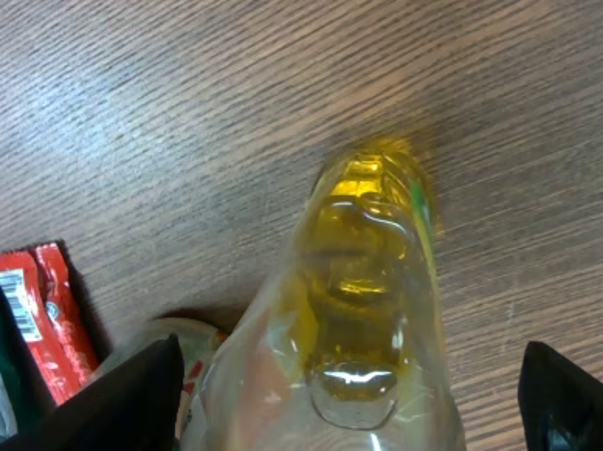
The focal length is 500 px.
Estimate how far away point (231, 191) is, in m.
0.198
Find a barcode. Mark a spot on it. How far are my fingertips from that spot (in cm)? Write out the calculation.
Where the fingertips would meet: at (348, 366), depth ≈ 9.5 cm
Barcode: at (8, 278), depth ≈ 21.5 cm
Ahead = object depth - fingertip depth = 21.5 - 9.5 = 12.0 cm
Right of the fingertips ≈ -14.7 cm
Down from the fingertips ≈ 0.7 cm
Straight-line distance = sqrt(ahead^2 + right^2 + down^2) = sqrt(12.0^2 + (-14.7)^2 + 0.7^2) = 19.0 cm
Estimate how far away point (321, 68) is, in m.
0.180
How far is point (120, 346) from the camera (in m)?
0.224
